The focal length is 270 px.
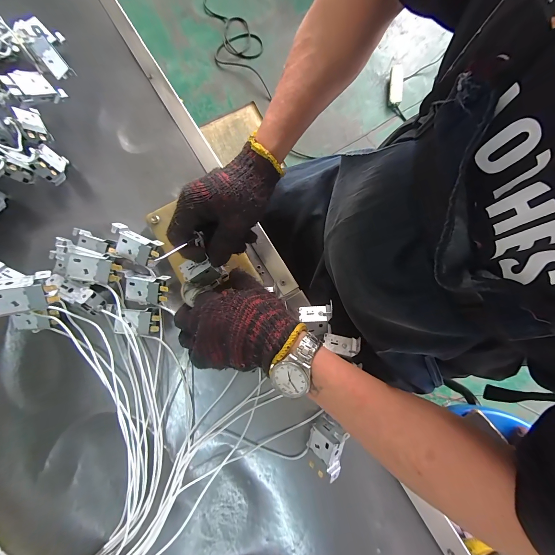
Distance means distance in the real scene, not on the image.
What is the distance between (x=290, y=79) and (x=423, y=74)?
1375 mm

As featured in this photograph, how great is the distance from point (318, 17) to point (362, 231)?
20.8cm

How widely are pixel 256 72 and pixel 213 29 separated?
281 millimetres

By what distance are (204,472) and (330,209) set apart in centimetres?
38.4

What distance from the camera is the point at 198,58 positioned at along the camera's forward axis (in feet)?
4.195

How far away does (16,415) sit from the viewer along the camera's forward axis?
36.1 centimetres

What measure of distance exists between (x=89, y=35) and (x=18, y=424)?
0.620 m

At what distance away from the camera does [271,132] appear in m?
0.275

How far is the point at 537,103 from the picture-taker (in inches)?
6.17

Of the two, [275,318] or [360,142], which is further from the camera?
[360,142]

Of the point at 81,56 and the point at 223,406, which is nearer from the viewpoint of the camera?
the point at 223,406

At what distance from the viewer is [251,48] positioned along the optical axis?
1274 millimetres

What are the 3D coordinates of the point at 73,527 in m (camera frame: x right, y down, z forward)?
(-0.252, 0.309, 0.334)

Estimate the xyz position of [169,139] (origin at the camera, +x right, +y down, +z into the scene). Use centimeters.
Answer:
(-16.9, -21.6, 42.2)

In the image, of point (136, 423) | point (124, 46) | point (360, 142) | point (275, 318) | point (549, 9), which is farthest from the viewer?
point (360, 142)

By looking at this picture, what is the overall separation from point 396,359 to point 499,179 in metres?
0.264

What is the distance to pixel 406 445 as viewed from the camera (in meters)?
0.211

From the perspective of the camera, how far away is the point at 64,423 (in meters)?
0.355

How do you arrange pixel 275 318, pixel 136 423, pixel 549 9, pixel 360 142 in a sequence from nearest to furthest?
pixel 549 9 < pixel 275 318 < pixel 136 423 < pixel 360 142

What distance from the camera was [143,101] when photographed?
43.2 centimetres

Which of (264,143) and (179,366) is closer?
(264,143)

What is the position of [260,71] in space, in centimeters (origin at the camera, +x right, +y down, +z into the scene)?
(-8.3, -98.1, 128.3)

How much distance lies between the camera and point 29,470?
0.350 metres
